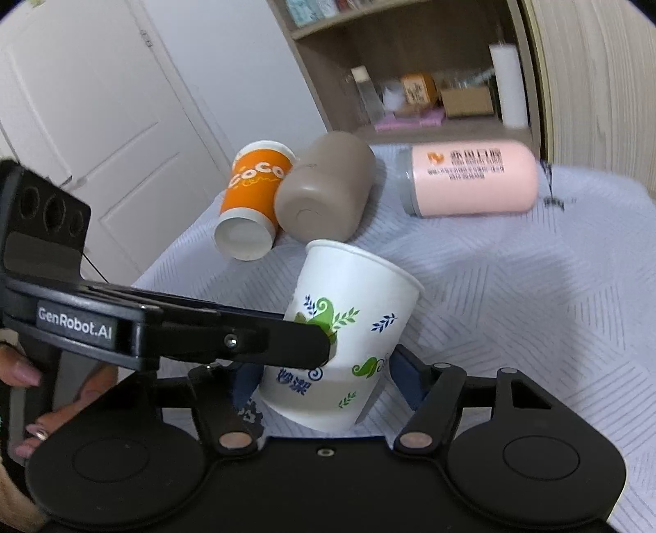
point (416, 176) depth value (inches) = 8.3
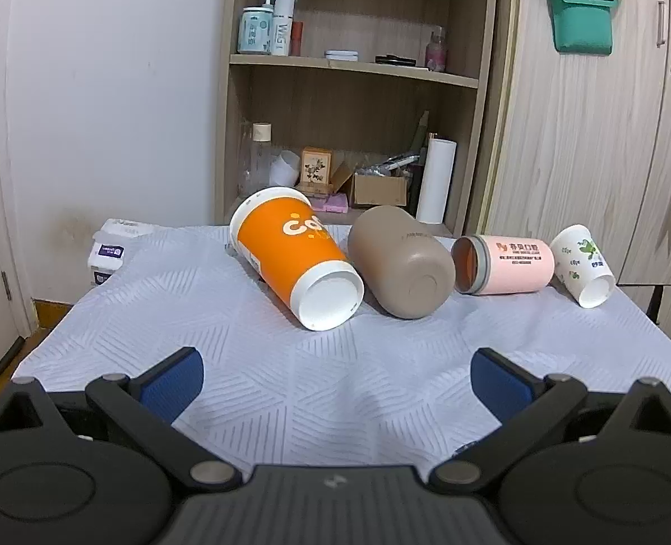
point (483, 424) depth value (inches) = 9.9
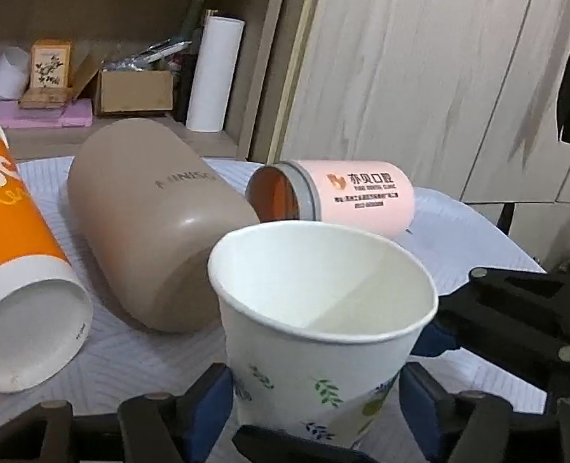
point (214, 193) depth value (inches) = 7.9
